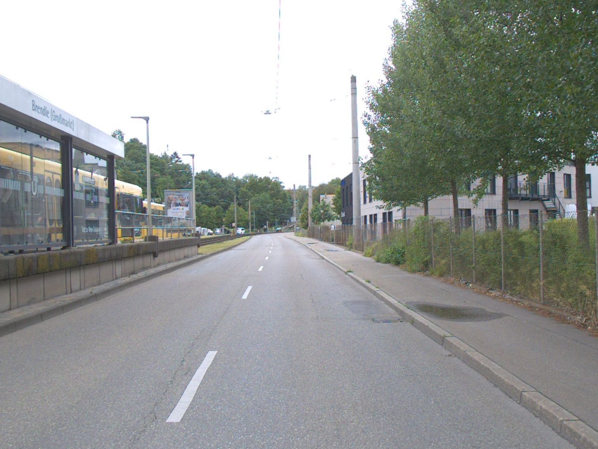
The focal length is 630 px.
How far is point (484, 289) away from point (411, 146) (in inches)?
275

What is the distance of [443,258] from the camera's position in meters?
18.2

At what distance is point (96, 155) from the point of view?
15.8 metres

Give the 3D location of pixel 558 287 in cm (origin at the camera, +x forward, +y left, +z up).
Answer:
(1077, -442, -103)

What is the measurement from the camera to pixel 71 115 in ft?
44.0

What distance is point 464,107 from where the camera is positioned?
574 inches

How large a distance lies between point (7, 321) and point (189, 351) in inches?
131

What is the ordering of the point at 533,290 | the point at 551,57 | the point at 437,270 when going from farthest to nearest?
the point at 437,270 > the point at 533,290 > the point at 551,57

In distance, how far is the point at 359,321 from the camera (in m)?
10.8

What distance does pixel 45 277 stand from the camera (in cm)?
1197

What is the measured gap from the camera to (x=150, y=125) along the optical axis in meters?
22.2

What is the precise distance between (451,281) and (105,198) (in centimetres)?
920

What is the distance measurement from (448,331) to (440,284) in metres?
6.86

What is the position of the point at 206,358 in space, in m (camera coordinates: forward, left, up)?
(7.37, 1.07, -1.48)

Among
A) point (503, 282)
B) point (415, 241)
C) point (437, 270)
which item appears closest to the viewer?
point (503, 282)

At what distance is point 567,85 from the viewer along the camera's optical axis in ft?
29.3

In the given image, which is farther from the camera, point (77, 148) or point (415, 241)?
point (415, 241)

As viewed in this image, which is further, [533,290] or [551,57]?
[533,290]

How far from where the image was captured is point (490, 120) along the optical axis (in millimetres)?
13648

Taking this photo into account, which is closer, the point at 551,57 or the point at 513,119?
the point at 551,57

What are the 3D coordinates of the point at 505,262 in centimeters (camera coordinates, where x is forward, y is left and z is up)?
(1301, -424, -73)

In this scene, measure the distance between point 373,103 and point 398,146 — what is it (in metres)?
5.38

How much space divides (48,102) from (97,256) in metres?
4.01
